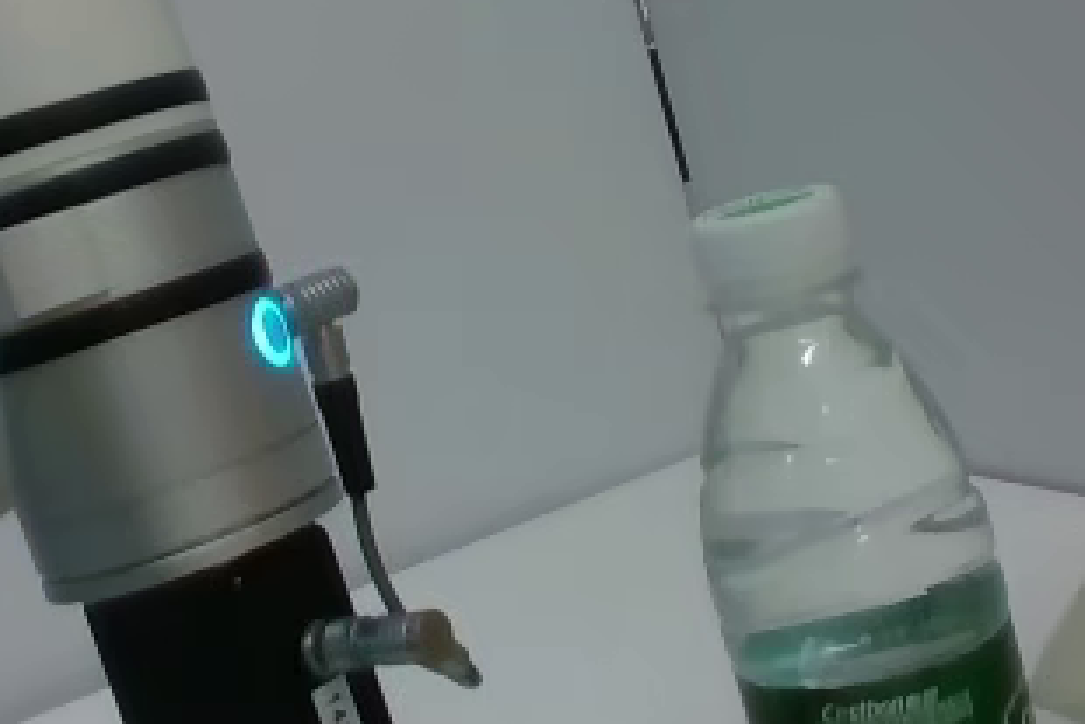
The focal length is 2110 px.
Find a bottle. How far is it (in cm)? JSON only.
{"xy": [848, 522], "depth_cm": 42.4}
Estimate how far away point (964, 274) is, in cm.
78.5
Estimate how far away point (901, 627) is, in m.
0.424
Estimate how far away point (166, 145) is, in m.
0.365
